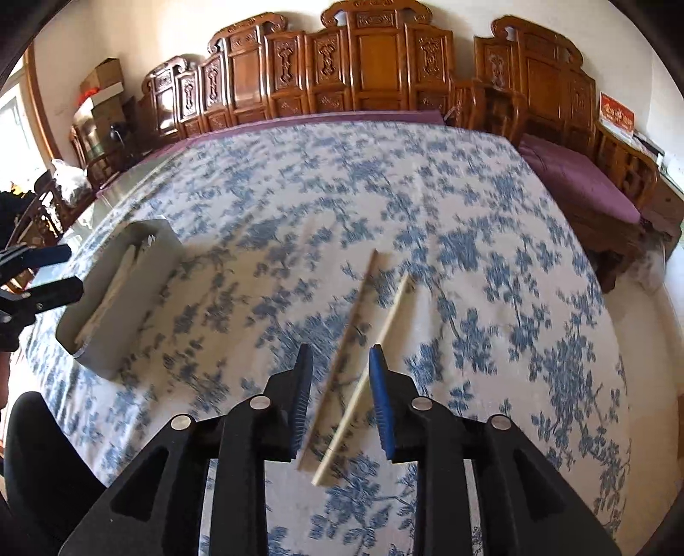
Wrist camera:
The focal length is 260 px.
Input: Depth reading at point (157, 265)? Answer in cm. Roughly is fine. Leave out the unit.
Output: 26
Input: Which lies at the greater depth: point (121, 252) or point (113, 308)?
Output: point (121, 252)
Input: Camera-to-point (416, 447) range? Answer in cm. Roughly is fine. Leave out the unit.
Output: 6
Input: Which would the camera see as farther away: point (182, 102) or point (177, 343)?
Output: point (182, 102)
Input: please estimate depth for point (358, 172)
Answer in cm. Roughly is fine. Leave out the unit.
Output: 38
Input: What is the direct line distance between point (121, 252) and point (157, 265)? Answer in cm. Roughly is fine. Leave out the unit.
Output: 12
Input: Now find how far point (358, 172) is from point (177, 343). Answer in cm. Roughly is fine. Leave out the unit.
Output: 34
